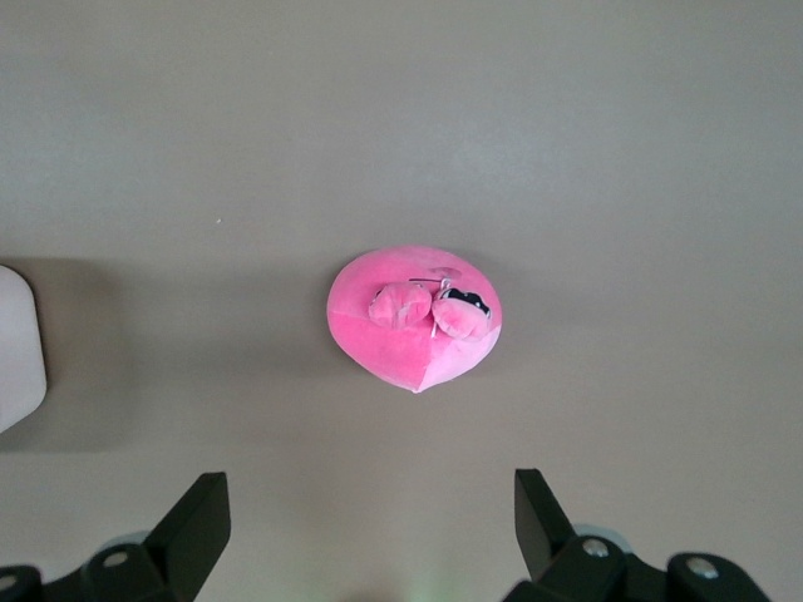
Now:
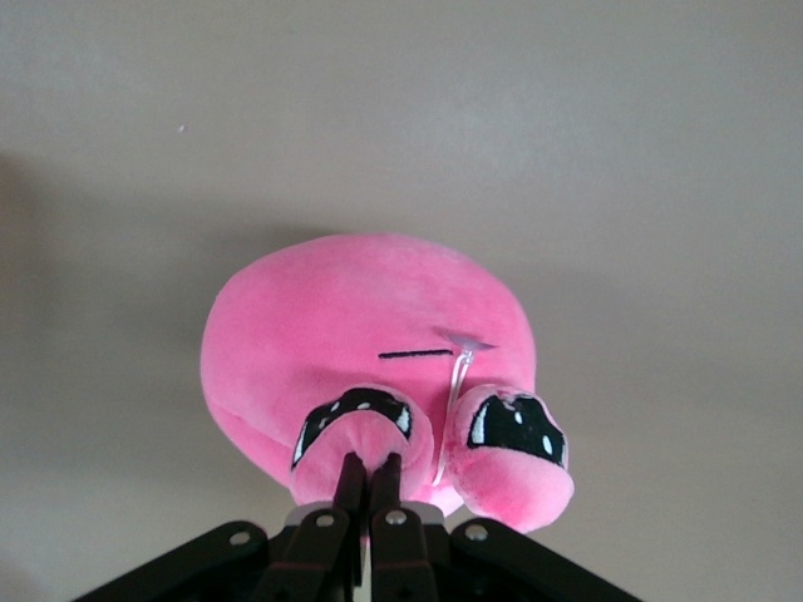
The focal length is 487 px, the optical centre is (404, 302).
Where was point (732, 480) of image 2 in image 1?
[700, 432]
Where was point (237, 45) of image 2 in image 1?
[253, 156]
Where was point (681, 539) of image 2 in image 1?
[670, 490]
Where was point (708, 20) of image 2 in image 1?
[594, 82]
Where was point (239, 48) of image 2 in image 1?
[254, 158]
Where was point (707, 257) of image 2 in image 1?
[635, 254]
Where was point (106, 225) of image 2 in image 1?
[171, 301]
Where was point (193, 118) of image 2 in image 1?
[227, 213]
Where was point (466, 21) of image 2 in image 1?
[416, 112]
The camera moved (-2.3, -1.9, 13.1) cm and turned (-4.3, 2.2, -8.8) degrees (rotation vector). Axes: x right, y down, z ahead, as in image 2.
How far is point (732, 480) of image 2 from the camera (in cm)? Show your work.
Match in image 1: (700, 432)
Lens distortion: small
Corrected for the turn = (700, 432) rotated by (4.3, -2.2, 8.8) degrees = (650, 432)
Parallax in x = 650 - 732 = -82 px
Pixels from centre = 650 - 404 = 246 px
Depth = (focal length × move right - pixels from centre × move ahead) / parallax = (487 × (-2.3) - 246 × 13.1) / (-82) = (-1120.1 - 3222.6) / (-82) = -4342.7 / (-82) = 53.0 cm
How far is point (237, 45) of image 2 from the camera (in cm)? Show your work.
Match in image 1: (253, 156)
Lens distortion: small
Corrected for the turn = (253, 156) rotated by (4.3, -2.2, 8.8) degrees = (256, 89)
Parallax in y = 89 - 45 = 44 px
Pixels from centre = 89 - 302 = -213 px
Depth = (focal length × move down - pixels from centre × move ahead) / parallax = (487 × (-1.9) - (-213) × 13.1) / 44 = (-925.3 - (-2790.3)) / 44 = 1865 / 44 = 42.4 cm
